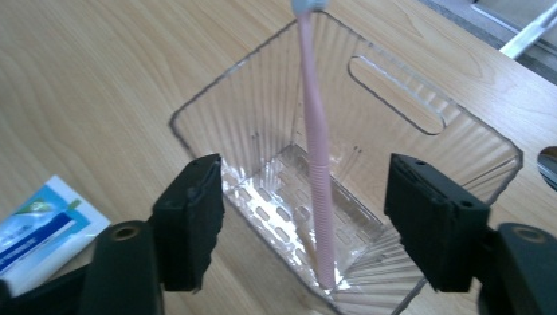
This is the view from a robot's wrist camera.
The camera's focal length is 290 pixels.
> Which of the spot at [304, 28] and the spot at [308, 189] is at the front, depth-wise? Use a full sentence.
The spot at [304, 28] and the spot at [308, 189] differ in depth, and the closer of them is the spot at [304, 28].
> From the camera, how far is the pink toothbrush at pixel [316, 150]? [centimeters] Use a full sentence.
The pink toothbrush at pixel [316, 150] lies at roughly 15.2 centimeters from the camera.
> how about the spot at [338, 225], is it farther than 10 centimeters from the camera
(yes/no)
yes
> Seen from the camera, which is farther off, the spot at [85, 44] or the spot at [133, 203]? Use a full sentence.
Depth comparison of the spot at [85, 44] and the spot at [133, 203]: the farther is the spot at [85, 44].
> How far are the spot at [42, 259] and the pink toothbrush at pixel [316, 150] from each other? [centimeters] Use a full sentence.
The 3D distance between the spot at [42, 259] and the pink toothbrush at pixel [316, 150] comes to 17.6 centimeters.
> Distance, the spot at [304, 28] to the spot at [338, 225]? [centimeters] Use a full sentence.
The distance of the spot at [304, 28] from the spot at [338, 225] is about 13.4 centimeters.
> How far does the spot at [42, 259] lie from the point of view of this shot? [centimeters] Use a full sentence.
From the viewpoint of this photo, the spot at [42, 259] is 17.5 centimeters away.
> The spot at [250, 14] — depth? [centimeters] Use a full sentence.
From the lens, the spot at [250, 14] is about 30.8 centimeters away.
